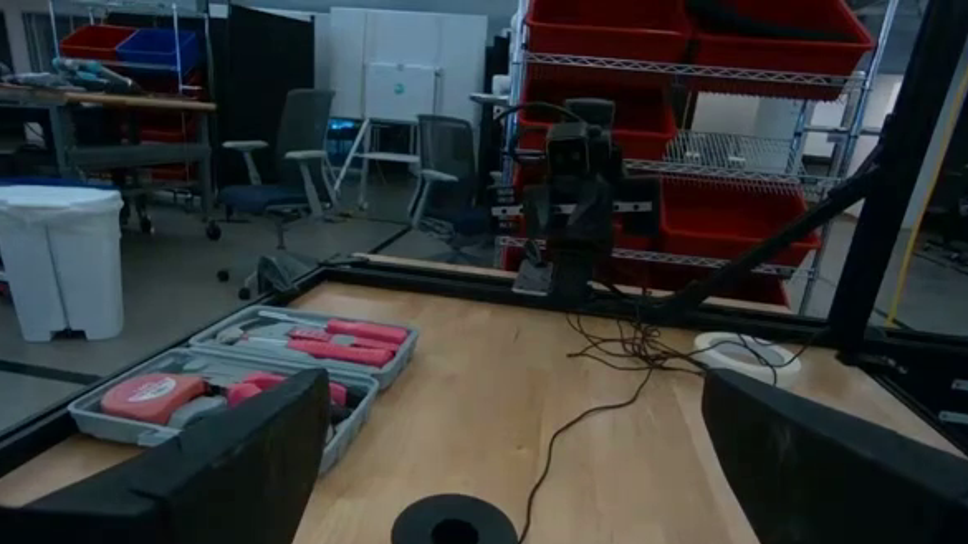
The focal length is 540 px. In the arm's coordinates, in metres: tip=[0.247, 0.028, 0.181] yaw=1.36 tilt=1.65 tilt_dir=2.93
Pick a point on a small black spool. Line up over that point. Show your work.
Small black spool: at (452, 531)
Going straight down, the gripper lands: below the picture
Error right in the picture ≈ -0.008 m
Error up in the picture ≈ 0.162 m
Picture right, in the arm's axes = (cos(yaw), sin(yaw)) = (cos(1.36), sin(1.36)) = (0.209, 0.978)
Picture up, in the arm's axes = (-sin(yaw), cos(yaw)) = (-0.978, 0.209)
Move = error right · picture right + error up · picture up = -0.008 · (0.209, 0.978) + 0.162 · (-0.978, 0.209) = (-0.160, 0.026) m
Target = tip + move = (0.247, 0.028) + (-0.160, 0.026) = (0.087, 0.054) m
Length of the move = √((-0.160)² + 0.026²) = 0.162 m
Lined up already (within 0.02 m)? 0.162 ≥ 0.02, so no
